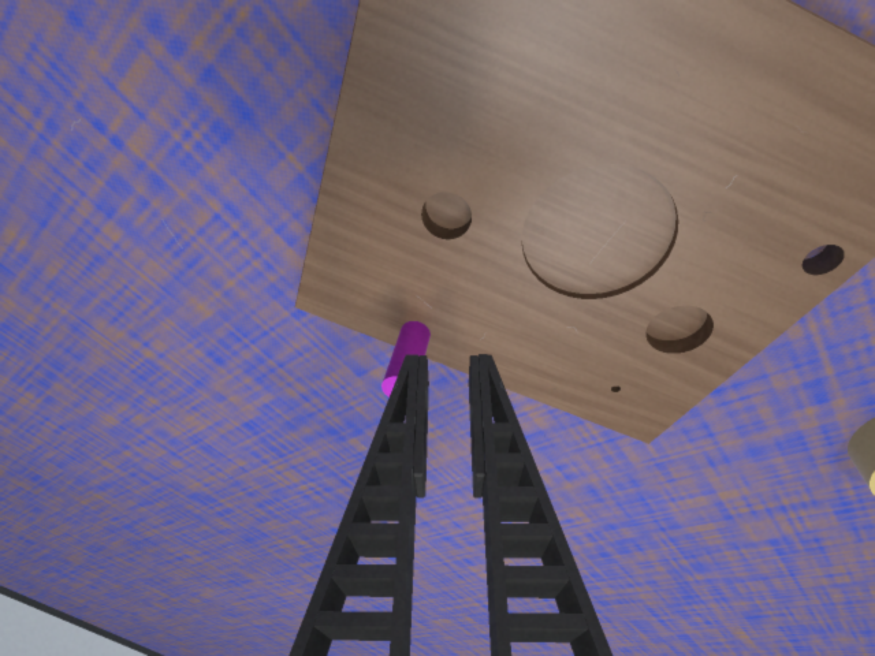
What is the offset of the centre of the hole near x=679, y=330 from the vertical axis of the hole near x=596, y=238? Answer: 6 centimeters.
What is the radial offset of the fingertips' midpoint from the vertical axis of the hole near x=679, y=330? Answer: 9 centimeters.
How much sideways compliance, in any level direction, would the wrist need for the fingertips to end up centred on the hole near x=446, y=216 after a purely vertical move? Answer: 2 centimeters.
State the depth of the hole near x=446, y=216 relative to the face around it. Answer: 1 centimeter.
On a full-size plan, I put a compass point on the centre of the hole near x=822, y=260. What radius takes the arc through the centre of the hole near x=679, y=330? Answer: 5 centimeters.
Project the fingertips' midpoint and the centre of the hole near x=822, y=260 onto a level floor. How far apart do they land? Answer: 12 centimeters.
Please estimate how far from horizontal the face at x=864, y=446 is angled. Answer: 90 deg.
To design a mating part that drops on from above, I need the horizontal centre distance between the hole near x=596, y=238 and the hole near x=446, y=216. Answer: 5 centimeters.
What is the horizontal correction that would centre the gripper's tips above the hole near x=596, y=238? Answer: 5 centimeters.
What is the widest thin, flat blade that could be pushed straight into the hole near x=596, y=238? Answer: 5 centimeters.
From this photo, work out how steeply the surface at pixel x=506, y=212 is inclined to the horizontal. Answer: 0 deg.
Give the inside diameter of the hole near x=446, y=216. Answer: 2 centimeters.
